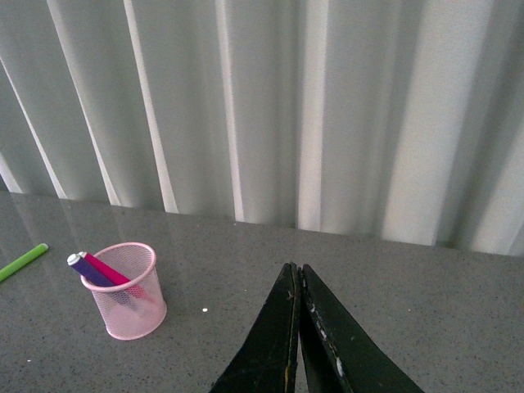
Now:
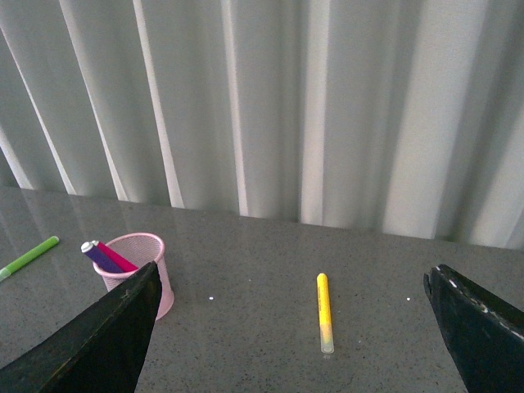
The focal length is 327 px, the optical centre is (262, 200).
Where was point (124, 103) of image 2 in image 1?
[116, 105]
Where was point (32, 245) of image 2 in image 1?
[20, 252]
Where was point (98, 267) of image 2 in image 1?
[86, 280]
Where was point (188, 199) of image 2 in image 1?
[182, 203]
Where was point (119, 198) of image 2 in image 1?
[112, 202]
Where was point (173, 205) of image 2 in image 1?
[166, 210]
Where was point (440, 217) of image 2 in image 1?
[441, 223]
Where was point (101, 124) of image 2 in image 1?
[92, 127]
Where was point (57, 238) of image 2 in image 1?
[46, 245]
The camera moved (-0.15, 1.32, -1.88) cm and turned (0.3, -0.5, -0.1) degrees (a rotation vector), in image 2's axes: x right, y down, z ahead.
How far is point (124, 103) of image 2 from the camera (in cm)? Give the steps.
Same point in image 1: (116, 105)
Lens distortion: small
Without the rotation = (116, 105) rotated by (-0.3, 0.5, 0.1) degrees = (120, 107)
Shift in x = 120 − 124 = -4 px, too small to triangulate
Depth by eye ≈ 66.3 cm
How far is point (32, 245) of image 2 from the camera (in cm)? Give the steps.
Same point in image 1: (20, 252)
Lens distortion: small
Without the rotation = (20, 252) rotated by (-0.3, 0.5, 0.1) degrees = (24, 253)
Shift in x = 24 − 32 = -8 px, too small to triangulate
Depth by eye ≈ 63.4 cm
